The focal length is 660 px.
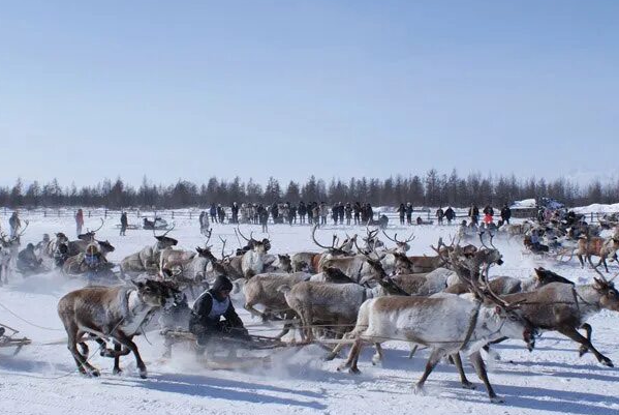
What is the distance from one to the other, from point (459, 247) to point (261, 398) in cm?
1026

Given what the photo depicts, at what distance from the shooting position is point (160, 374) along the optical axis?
25.9 feet

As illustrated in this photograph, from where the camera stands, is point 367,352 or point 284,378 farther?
point 367,352

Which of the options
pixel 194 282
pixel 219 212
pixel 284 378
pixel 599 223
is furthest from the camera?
pixel 219 212

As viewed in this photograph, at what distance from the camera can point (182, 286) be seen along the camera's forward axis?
10.8m

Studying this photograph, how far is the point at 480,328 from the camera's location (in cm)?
697

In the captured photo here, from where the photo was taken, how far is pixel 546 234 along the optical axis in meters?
24.7

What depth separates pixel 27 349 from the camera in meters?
9.31

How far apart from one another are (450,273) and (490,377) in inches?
127

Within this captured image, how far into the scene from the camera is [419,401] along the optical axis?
22.2 ft

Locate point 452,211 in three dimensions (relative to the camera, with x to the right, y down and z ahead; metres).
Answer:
(8.77, 0.27, 40.57)

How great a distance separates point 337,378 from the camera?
768cm

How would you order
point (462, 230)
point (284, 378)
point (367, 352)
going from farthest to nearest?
point (462, 230) → point (367, 352) → point (284, 378)

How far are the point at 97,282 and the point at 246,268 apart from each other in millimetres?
3598

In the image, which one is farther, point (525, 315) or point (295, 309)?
point (295, 309)

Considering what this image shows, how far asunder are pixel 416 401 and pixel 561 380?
79.1 inches

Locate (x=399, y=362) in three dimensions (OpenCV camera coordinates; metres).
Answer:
(1.17, 2.02, 8.56)

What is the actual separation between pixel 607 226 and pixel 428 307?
2619 centimetres

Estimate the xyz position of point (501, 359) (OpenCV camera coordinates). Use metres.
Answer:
(2.53, 2.01, 8.69)

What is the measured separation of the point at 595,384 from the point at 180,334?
494 cm

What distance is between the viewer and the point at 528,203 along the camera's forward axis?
6201cm

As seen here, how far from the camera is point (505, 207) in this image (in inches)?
1493

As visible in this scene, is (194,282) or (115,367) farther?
(194,282)
